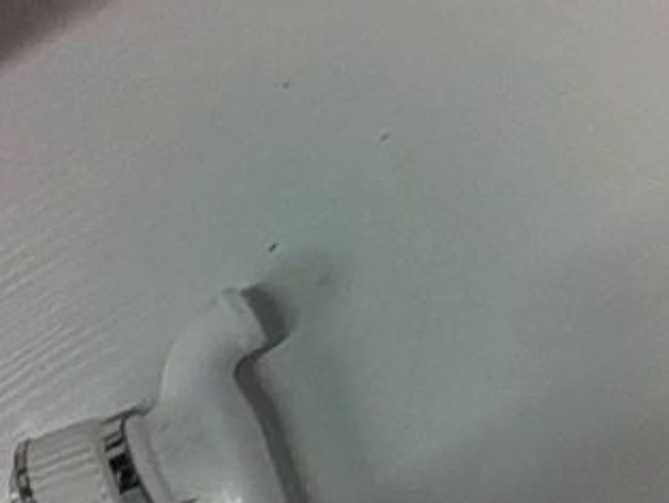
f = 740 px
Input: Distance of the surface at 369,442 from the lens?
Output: 214 mm
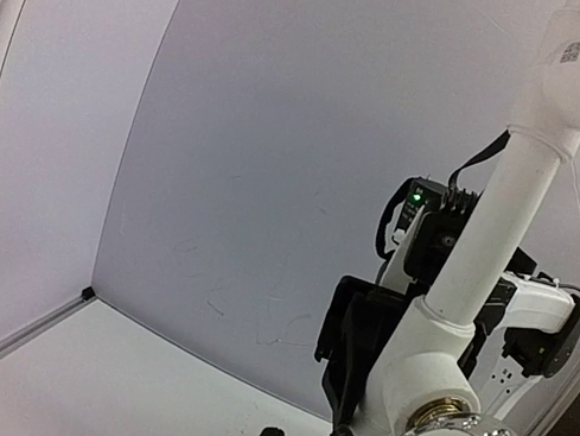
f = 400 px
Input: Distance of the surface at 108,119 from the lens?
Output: 683 mm
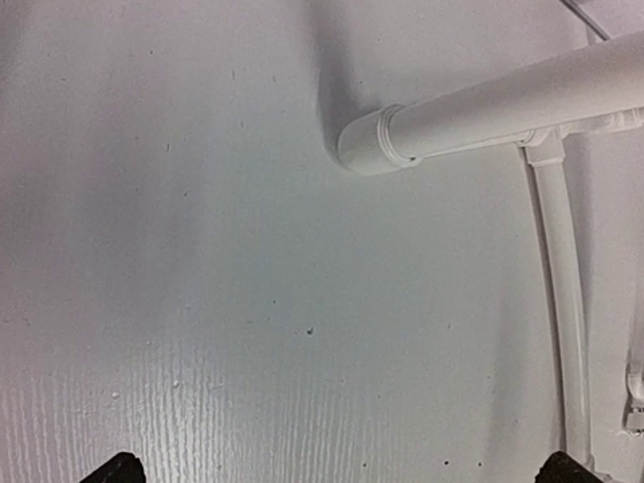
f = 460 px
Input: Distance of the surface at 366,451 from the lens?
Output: 267 mm
